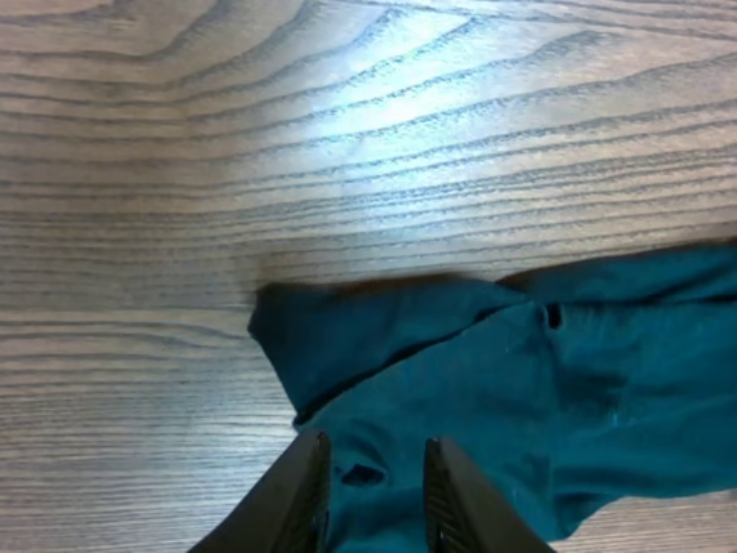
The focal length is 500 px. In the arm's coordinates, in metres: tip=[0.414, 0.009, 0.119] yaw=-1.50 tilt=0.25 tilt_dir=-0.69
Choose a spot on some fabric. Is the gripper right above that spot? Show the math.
Fabric: pixel (653, 375)
Going straight down, the gripper lands at: (329, 276)
Offset right in the image ≈ 0.166 m
Offset up in the image ≈ -0.060 m
Image right, in the arm's axes = (cos(yaw), sin(yaw)) = (cos(-1.50), sin(-1.50)) = (0.071, -0.997)
Image up, in the arm's axes = (-sin(yaw), cos(yaw)) = (0.997, 0.071)
Move = offset right × image right + offset up × image up = 0.166 × (0.071, -0.997) + (-0.060) × (0.997, 0.071) = (-0.048, -0.170) m
New position = tip + move = (0.414, 0.009) + (-0.048, -0.170) = (0.366, -0.161) m
Length of the move = √((-0.048)² + (-0.170)²) = 0.177 m
Lined up (within 0.02 m)? 0.177 ≥ 0.02, so no
